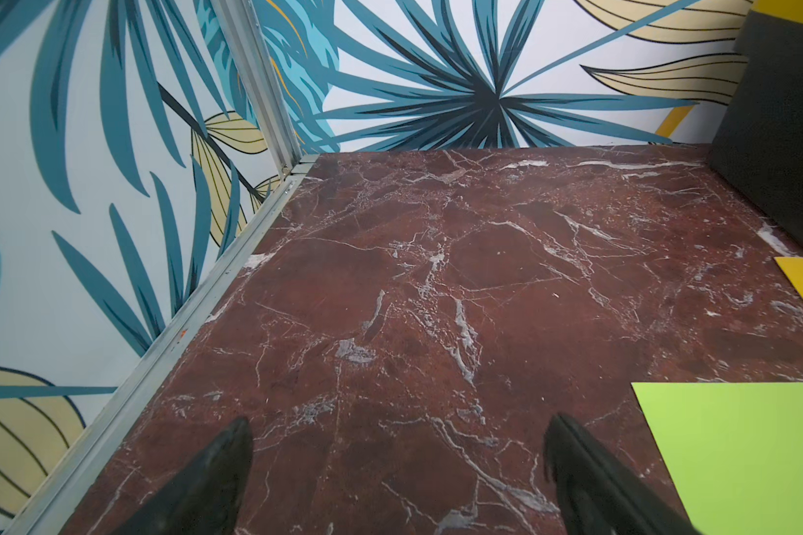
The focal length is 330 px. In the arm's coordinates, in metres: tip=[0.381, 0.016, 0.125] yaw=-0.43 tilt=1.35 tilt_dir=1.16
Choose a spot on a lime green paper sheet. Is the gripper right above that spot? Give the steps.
Lime green paper sheet: pixel (763, 448)
Going straight down, the gripper lands at: (418, 529)
Offset right in the picture: about 0.185 m
Offset up in the picture: about 0.026 m
Picture right, in the arm's axes = (cos(yaw), sin(yaw)) = (cos(-0.43), sin(-0.43)) = (0.909, -0.417)
Picture up, in the arm's axes = (-sin(yaw), cos(yaw)) = (0.417, 0.909)
Move = offset right * picture right + offset up * picture up = 0.185 * (0.909, -0.417) + 0.026 * (0.417, 0.909) = (0.179, -0.054) m
New position = tip + move = (0.381, 0.016) + (0.179, -0.054) = (0.560, -0.038) m
Length of the move = sqrt(0.179^2 + (-0.054)^2) = 0.187 m
Lined up (within 0.02 m)? 0.187 >= 0.02, so no
